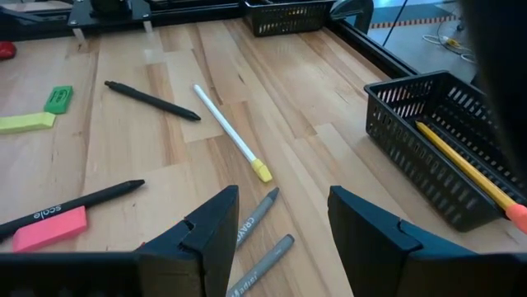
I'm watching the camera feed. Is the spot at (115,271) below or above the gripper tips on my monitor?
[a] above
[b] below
b
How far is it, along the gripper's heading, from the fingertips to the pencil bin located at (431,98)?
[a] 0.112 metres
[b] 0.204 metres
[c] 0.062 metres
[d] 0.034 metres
b
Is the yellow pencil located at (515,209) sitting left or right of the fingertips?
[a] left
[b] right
b
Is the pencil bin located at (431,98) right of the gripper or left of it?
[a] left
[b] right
b
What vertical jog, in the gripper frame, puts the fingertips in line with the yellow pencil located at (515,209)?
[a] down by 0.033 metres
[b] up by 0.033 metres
a
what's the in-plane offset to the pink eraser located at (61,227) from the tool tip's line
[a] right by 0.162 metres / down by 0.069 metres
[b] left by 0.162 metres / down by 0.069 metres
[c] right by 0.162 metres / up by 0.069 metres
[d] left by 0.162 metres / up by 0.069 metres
b
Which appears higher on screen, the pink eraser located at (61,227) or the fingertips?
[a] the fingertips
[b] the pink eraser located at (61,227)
a
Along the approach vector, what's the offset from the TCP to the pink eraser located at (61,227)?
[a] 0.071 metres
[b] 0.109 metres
a
